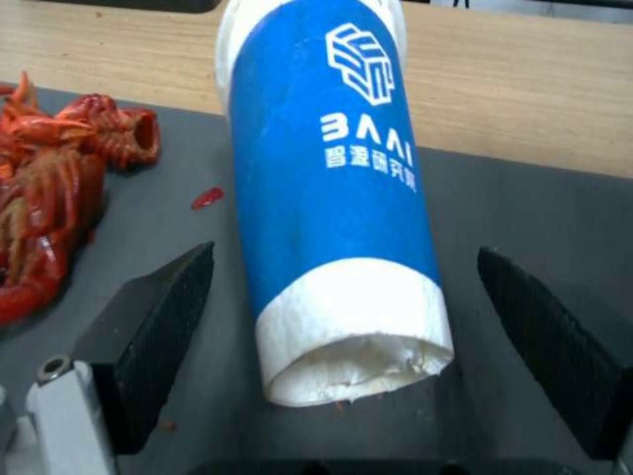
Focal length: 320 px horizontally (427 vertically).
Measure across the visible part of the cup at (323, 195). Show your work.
True span ≈ 6.7 cm
Opposite edges: (236, 209), (421, 181)
Span in pixels = sqrt((421 - 236)^2 + (209 - 181)^2) = 187 px
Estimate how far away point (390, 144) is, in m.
0.107
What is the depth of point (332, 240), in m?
0.090
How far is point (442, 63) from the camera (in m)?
0.287
